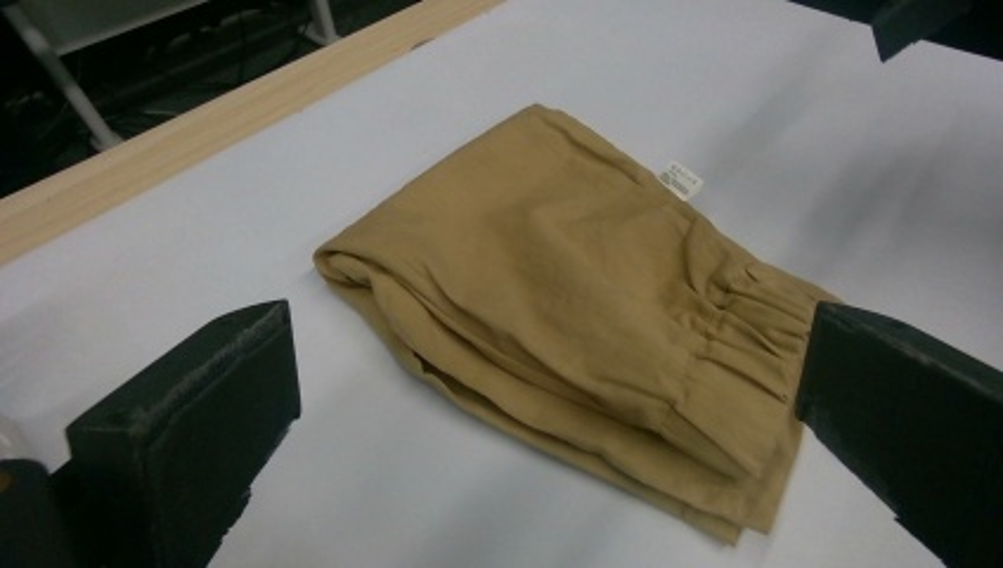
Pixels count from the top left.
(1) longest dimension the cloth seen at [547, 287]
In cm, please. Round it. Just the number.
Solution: 23
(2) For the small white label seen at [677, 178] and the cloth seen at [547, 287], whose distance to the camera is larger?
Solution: small white label
